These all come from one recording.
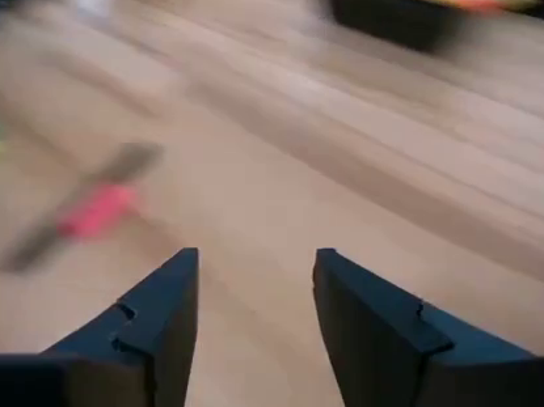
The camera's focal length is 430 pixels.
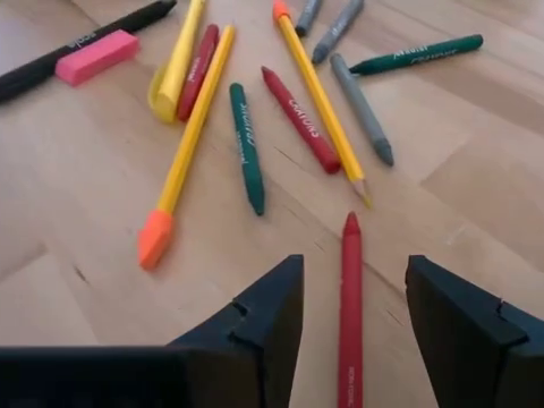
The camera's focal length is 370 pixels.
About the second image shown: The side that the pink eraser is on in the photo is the left.
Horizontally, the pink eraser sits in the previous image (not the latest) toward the left.
